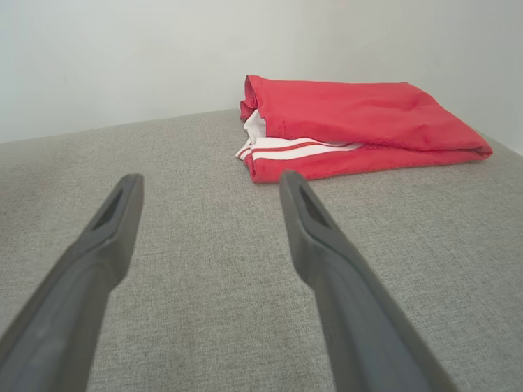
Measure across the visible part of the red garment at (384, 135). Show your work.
Real span ≈ 21.9 cm
Edge pixels: (246, 128), (484, 140)
Span in the image = √((484 − 246)² + (140 − 128)²) = 238 px
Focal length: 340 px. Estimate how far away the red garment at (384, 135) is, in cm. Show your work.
Depth = focal length × real span ÷ span in the image = 340 × 21.9 ÷ 238 = 31.3 cm
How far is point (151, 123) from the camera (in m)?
0.435
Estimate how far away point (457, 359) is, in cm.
16.1
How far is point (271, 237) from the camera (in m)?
0.233
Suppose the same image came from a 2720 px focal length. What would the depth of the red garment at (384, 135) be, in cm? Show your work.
Depth = focal length × real span ÷ span in the image = 2720 × 21.9 ÷ 238 = 250.3 cm
